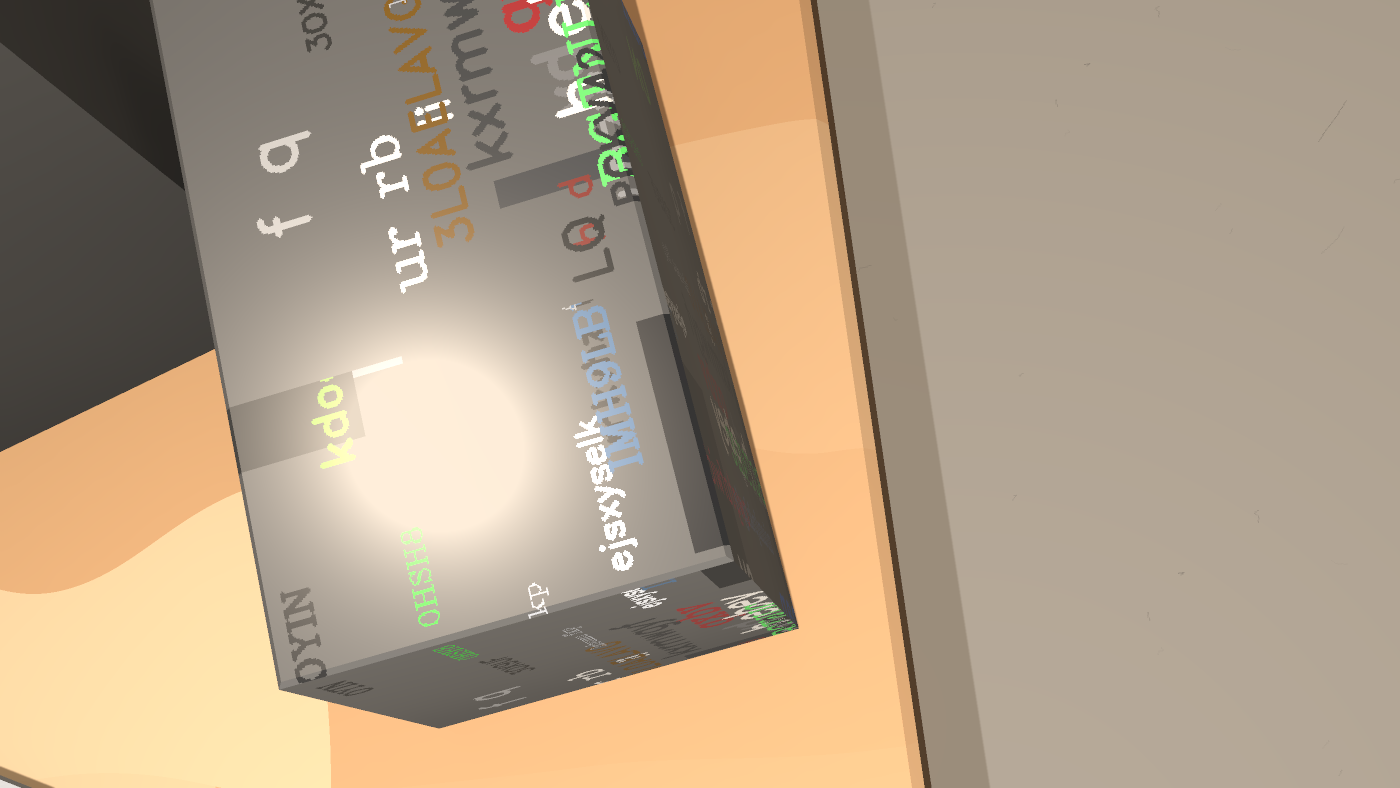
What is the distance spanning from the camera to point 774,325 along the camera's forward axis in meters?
0.337

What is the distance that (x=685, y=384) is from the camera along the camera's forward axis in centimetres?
26.0

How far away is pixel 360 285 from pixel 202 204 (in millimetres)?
28

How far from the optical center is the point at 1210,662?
1.209 metres

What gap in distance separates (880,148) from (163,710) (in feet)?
3.413

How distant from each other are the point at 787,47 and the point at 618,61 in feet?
0.204

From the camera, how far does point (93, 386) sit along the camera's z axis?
348mm

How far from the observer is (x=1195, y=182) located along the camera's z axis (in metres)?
1.286

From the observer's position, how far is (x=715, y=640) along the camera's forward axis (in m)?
0.313

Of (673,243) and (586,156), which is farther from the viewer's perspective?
(673,243)

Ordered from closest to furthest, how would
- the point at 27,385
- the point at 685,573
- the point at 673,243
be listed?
the point at 685,573, the point at 673,243, the point at 27,385

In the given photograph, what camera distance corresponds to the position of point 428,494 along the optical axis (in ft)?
0.858

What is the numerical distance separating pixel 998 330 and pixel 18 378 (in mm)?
1005

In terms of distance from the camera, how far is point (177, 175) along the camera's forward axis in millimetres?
297

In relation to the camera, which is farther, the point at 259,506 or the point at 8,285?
the point at 8,285

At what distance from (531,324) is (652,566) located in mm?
39

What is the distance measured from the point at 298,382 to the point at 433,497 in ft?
0.087

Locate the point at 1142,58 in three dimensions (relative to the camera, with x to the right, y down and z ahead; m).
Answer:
(0.305, -0.231, 1.313)

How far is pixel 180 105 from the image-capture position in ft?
0.928

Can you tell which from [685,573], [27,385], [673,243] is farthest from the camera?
[27,385]

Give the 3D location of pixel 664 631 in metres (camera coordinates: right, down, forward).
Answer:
(-0.005, 0.036, 0.292)

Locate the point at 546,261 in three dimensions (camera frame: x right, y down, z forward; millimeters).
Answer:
(-22, -19, 267)
